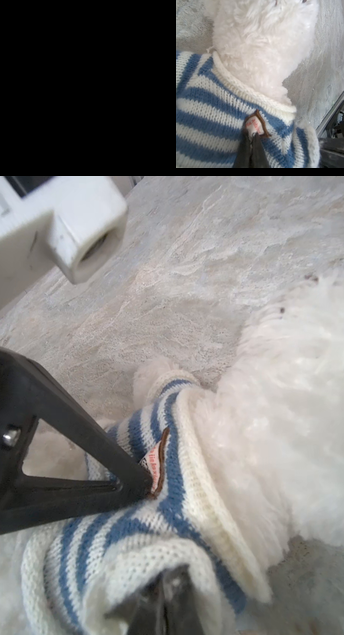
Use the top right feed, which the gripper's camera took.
finger alignment to the blue-and-white striped sweater near [200, 107] (centimeters) = left by 3, up by 4
